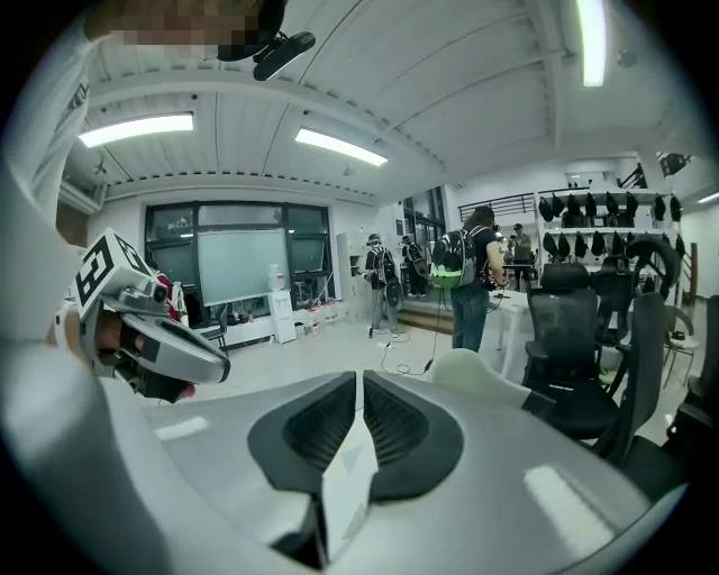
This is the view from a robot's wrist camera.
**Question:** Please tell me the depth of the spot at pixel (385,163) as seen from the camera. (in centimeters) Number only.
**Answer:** 234.8

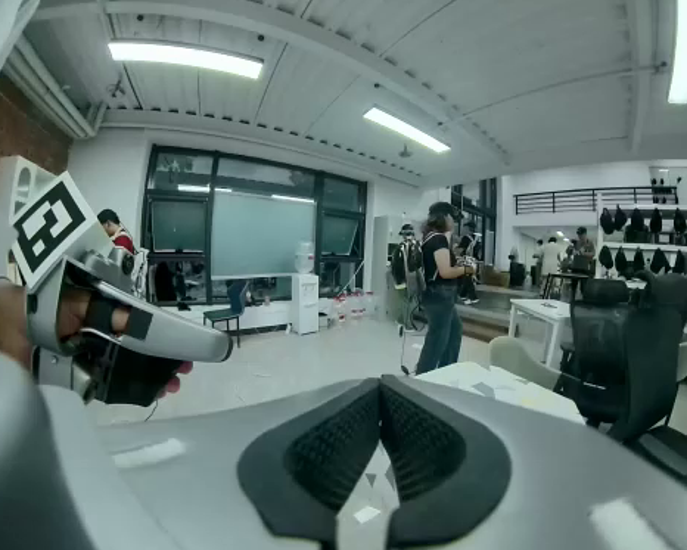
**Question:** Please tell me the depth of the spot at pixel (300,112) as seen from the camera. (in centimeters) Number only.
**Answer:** 230.4

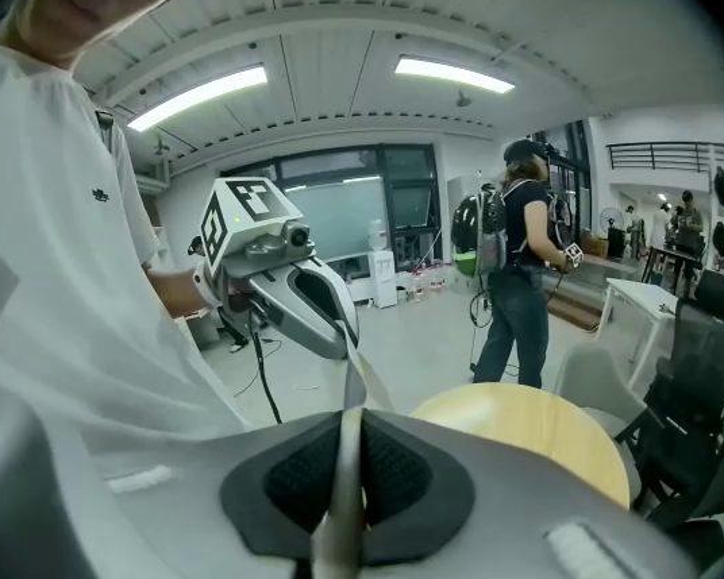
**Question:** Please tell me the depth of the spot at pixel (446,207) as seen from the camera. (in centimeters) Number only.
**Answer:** 311.4

